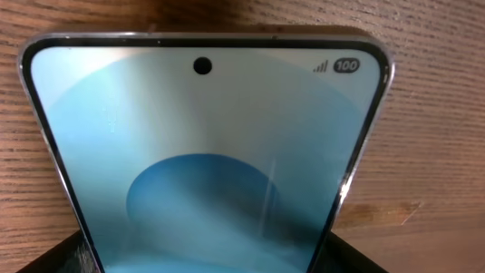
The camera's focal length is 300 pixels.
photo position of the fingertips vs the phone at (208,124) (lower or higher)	lower
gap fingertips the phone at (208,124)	5.0 centimetres
